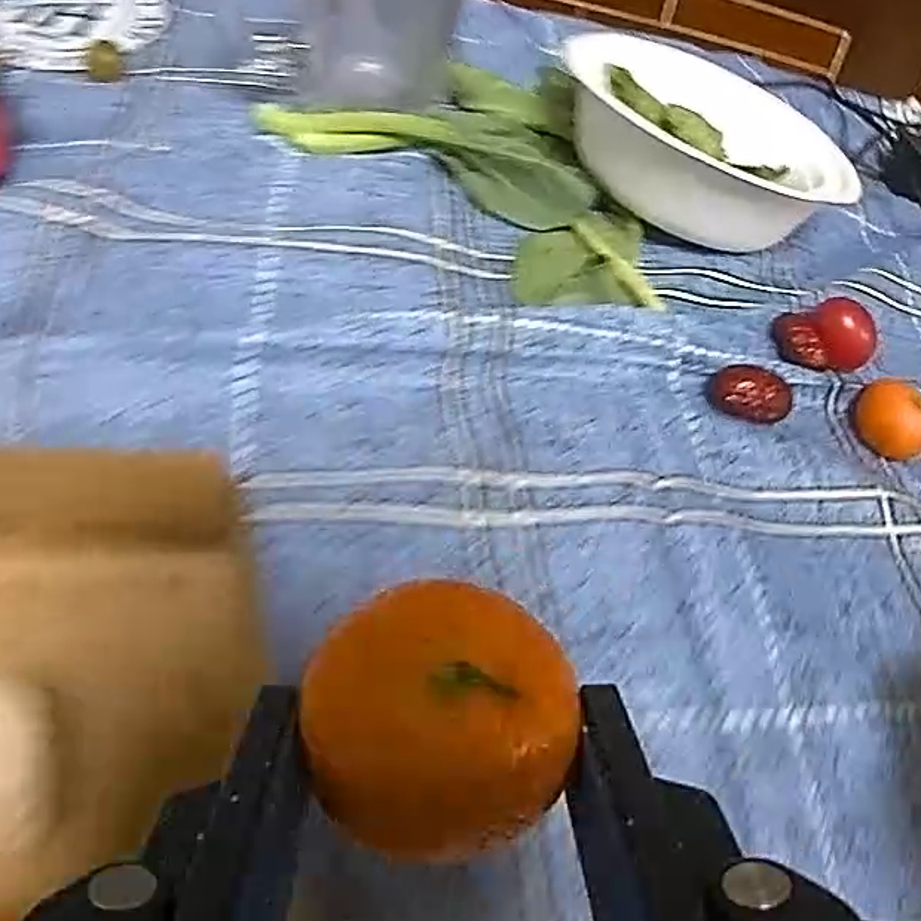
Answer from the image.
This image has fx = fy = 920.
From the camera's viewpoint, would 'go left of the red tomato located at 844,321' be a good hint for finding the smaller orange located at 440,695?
Yes.
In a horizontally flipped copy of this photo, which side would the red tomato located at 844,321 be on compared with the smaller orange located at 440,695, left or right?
Left.
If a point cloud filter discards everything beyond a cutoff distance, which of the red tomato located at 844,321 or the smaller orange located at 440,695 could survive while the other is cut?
The smaller orange.
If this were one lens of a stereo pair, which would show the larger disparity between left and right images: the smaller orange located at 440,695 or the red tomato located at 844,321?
The smaller orange.
